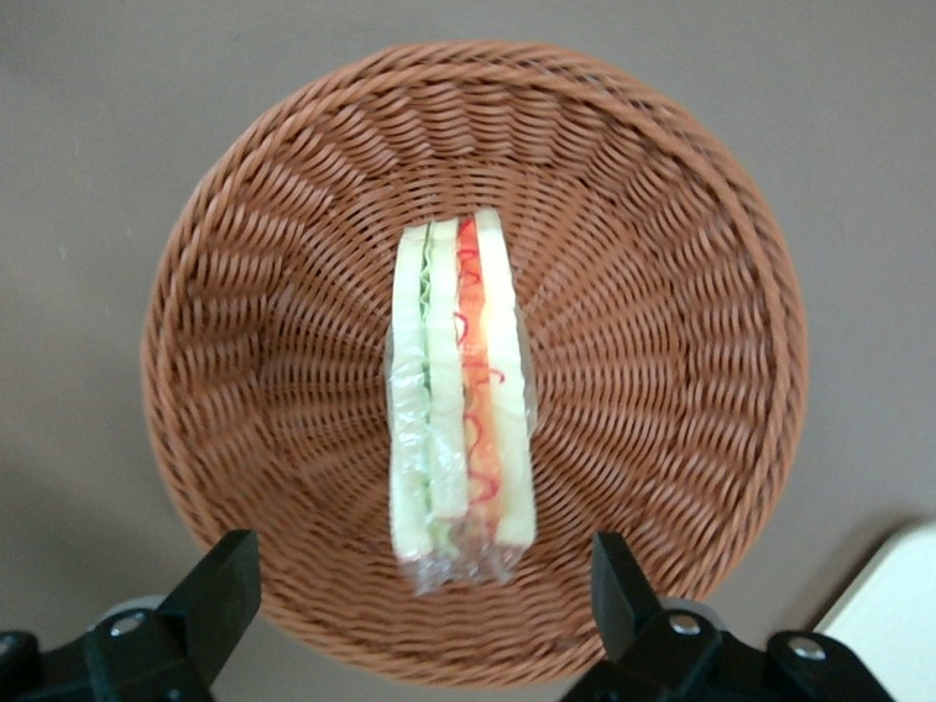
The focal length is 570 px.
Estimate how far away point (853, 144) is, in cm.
28.6
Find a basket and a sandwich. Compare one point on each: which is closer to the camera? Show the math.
Basket: pixel (263, 221), depth ~ 25.5 cm
Sandwich: pixel (461, 399), depth ~ 20.5 cm
Depths: 20.5 < 25.5
Answer: sandwich
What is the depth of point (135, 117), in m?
0.278
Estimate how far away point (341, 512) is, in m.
0.304
